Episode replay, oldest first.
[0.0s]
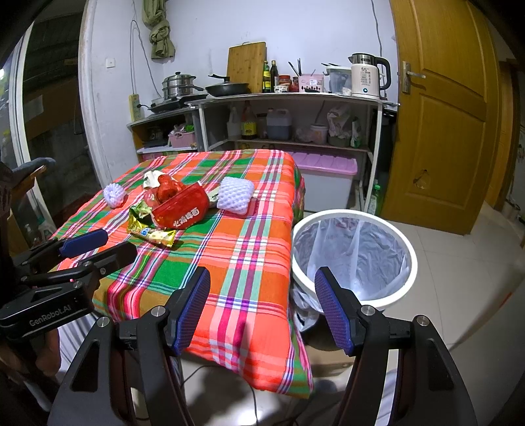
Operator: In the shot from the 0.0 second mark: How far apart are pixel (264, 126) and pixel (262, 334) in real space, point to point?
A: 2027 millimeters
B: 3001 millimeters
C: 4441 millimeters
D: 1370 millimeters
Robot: D
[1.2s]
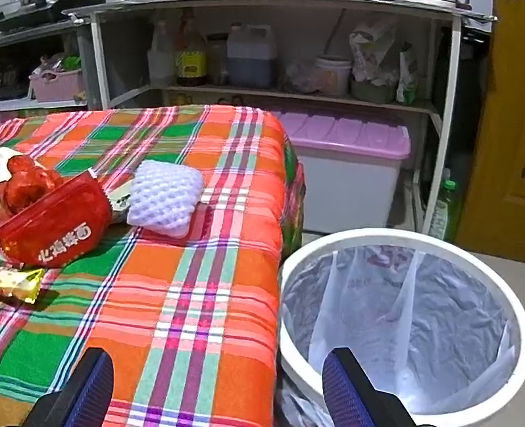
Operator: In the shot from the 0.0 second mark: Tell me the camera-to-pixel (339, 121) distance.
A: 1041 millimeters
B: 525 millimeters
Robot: A
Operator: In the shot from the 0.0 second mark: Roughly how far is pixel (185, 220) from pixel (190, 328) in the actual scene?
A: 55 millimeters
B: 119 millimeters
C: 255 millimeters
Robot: C
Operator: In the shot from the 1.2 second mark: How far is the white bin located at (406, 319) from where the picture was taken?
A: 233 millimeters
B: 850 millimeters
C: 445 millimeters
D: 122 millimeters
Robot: C
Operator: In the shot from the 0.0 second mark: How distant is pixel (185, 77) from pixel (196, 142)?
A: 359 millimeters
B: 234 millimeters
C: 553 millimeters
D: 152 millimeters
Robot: C
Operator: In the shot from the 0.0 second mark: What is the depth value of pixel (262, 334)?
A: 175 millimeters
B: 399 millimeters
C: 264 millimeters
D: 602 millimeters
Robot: A
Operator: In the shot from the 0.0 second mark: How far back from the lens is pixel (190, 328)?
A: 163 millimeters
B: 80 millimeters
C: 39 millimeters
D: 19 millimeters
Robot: B
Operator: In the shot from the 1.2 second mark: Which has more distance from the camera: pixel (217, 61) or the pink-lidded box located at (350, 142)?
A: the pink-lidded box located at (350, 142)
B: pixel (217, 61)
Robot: B
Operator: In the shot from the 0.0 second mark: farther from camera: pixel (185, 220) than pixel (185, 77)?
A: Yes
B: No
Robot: B
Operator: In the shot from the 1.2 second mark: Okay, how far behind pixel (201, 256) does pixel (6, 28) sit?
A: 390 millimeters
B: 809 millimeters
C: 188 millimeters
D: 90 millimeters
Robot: B
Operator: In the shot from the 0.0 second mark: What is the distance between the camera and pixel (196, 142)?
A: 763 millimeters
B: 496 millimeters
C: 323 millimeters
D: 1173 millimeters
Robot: D
